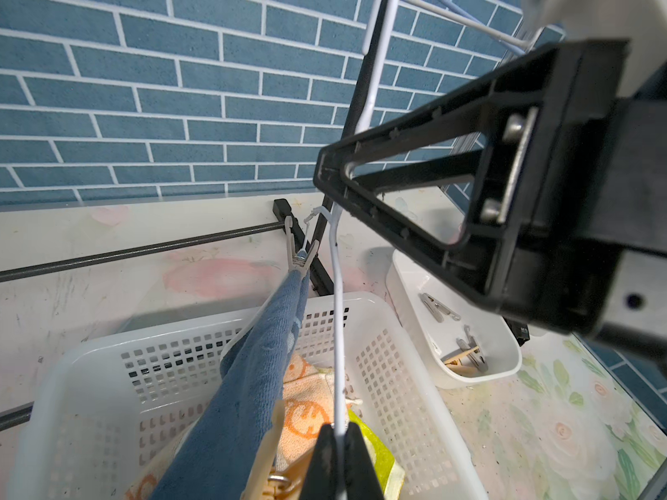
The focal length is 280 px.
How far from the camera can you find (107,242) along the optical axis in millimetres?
438

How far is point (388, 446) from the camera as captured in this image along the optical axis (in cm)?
32.5

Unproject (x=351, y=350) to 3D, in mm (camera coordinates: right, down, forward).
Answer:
(25, 130, 377)

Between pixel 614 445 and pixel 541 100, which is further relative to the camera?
pixel 614 445

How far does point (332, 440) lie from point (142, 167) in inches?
22.21

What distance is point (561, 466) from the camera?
38.9 centimetres

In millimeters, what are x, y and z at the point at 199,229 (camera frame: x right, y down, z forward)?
(-234, -32, 497)

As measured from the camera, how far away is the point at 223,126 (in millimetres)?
517

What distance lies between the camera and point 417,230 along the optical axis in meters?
0.10

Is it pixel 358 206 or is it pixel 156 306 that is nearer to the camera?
pixel 358 206

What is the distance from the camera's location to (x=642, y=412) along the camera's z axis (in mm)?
490

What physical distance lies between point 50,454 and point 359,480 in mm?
280

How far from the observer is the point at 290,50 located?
48.1 cm

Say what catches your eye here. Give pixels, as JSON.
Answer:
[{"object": "hanger", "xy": [337, 324]}, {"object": "blue towel", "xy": [247, 389]}, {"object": "grey clothespin", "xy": [300, 256]}]

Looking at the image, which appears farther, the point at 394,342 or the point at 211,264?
the point at 211,264

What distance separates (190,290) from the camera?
16.55 inches

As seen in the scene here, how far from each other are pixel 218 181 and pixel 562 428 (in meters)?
0.74

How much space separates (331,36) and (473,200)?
0.52 m
